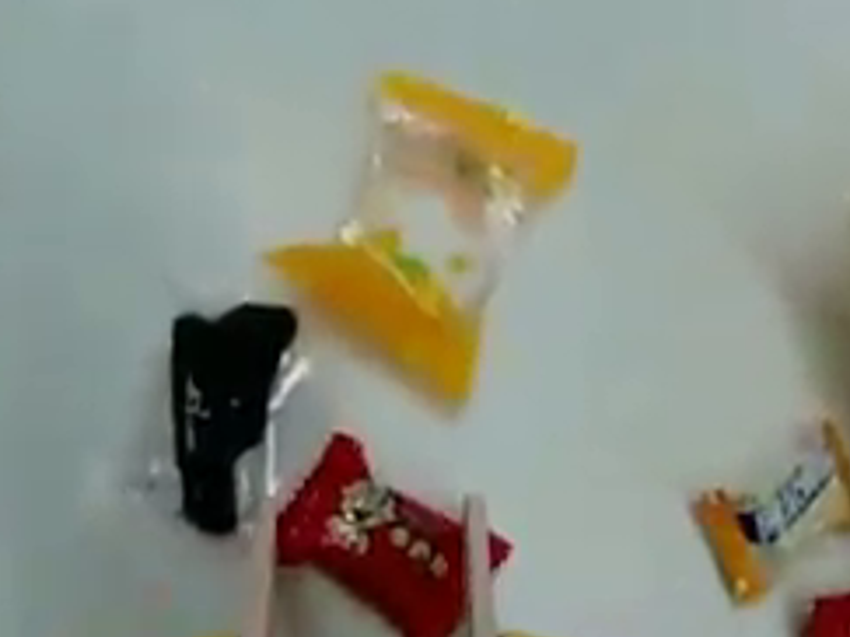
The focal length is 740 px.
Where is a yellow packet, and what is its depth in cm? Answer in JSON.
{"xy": [404, 281], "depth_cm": 15.4}
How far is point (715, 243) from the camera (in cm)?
17.4
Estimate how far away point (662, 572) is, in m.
0.144
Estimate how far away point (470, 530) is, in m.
0.138
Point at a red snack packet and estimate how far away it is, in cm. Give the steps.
Position in the image: (348, 526)
Endpoints: (351, 592), (418, 502)
Apparent size = √((418 - 351)² + (592 - 502)²) = 112 px
Real size ≈ 2.3 cm
Depth = focal length · real size / apparent size = 740 · 2.3 / 112 = 15.2 cm
